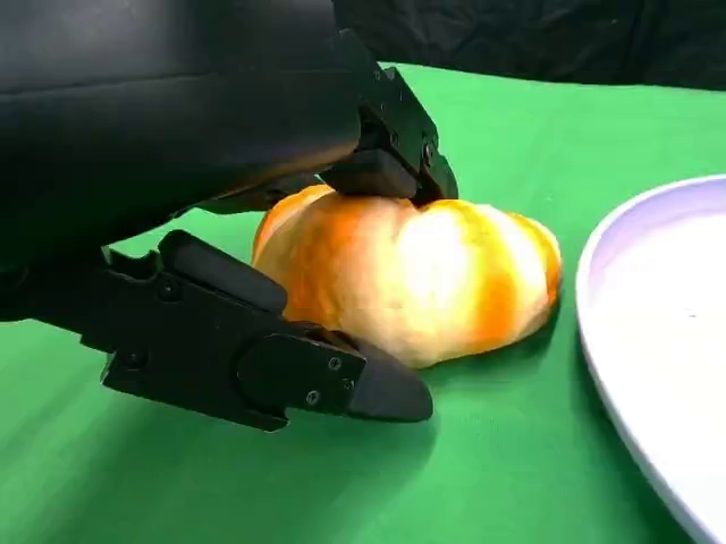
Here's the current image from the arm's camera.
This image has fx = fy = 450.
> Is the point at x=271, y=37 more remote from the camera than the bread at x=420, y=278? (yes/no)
No
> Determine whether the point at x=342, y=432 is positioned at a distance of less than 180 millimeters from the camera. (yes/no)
Yes
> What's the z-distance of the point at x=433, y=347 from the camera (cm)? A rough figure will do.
12 centimeters.
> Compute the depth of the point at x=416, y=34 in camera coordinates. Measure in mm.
It's 723 millimeters away.
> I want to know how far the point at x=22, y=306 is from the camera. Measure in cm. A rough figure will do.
The depth is 7 centimeters.
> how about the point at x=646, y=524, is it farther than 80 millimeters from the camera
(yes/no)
Yes
